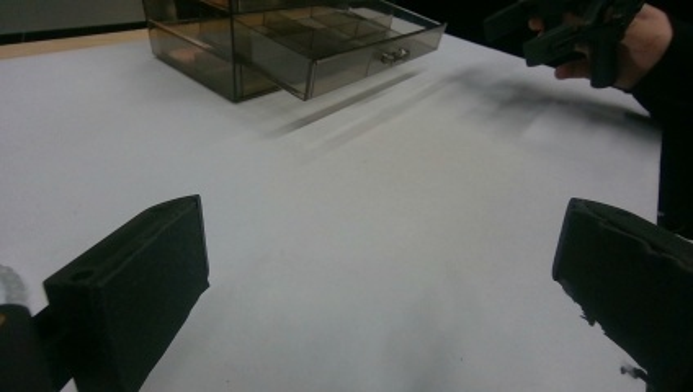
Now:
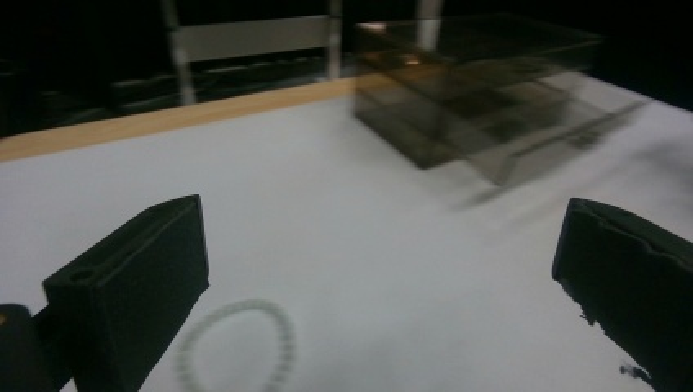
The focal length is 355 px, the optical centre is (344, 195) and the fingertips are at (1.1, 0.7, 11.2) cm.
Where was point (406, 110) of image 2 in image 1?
[207, 38]
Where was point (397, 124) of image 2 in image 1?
[201, 57]
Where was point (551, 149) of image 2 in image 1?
[356, 61]
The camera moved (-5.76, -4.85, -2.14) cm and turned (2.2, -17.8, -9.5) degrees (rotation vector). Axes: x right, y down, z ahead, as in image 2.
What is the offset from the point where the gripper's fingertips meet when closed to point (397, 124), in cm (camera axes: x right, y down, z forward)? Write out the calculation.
In image 1: (201, 57)
Lens distortion: small
Corrected for the turn = (201, 57) rotated by (-2.2, 17.8, 9.5) degrees = (340, 69)
Parallax in x = 340 − 397 = -57 px
Pixels from centre = 340 − 344 = -4 px
Depth = (focal length × move right − pixels from centre × move ahead) / parallax = (355 × (-5.76) − (-4) × (-2.14)) / (-57) = (-2044.8 − 8.56) / (-57) = -2053.36 / (-57) = 36.0 cm
Right of the camera = (x − centre x) × depth / focal length = (397 − 344) × 36.0 / 355 = 5.4 cm
Down from the camera = (y − centre y) × depth / focal length = (124 − 195) × 36.0 / 355 = -7.2 cm
Offset = (right, down, depth) − fingertips = (5.4, -7.2, 36.0) − (1.1, 0.7, 11.2) = (4.3, -7.9, 24.8) cm
Is that point where the fingertips would close? no
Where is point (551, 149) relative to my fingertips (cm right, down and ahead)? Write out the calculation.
In image 1: (356, 61)
Lens distortion: small
Corrected for the turn = (356, 61) rotated by (-2.2, 17.8, 9.5) degrees = (493, 81)
Parallax in y = 81 − 149 = -68 px
Pixels from centre = 81 − 195 = -114 px
Depth = (focal length × move down − pixels from centre × move ahead) / parallax = (355 × (-4.85) − (-114) × (-2.14)) / (-68) = (-1721.75 − 243.96) / (-68) = -1965.71 / (-68) = 28.9 cm
Right of the camera = (x − centre x) × depth / focal length = (551 − 344) × 28.9 / 355 = 16.9 cm
Down from the camera = (y − centre y) × depth / focal length = (149 − 195) × 28.9 / 355 = -3.7 cm
Offset = (right, down, depth) − fingertips = (16.9, -3.7, 28.9) − (1.1, 0.7, 11.2) = (15.8, -4.4, 17.7) cm
Is that point where the fingertips would close? no
